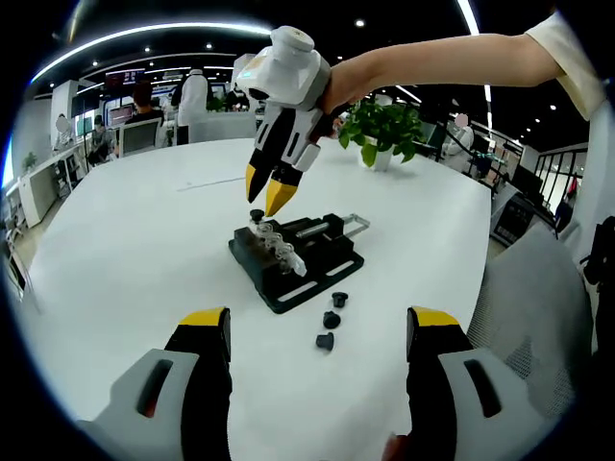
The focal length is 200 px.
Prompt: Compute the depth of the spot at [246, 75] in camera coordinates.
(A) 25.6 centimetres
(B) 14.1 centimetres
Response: B

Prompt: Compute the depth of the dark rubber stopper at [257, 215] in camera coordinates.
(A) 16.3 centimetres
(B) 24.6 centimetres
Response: B

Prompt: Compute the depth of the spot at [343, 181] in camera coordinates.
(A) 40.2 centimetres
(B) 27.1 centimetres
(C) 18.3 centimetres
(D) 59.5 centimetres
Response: D

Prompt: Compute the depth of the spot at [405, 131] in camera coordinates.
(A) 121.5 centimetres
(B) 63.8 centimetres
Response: B

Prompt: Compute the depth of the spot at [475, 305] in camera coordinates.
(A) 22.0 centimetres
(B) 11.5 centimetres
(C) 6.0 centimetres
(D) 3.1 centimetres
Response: A

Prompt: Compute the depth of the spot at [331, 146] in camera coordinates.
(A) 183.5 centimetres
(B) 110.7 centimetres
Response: B

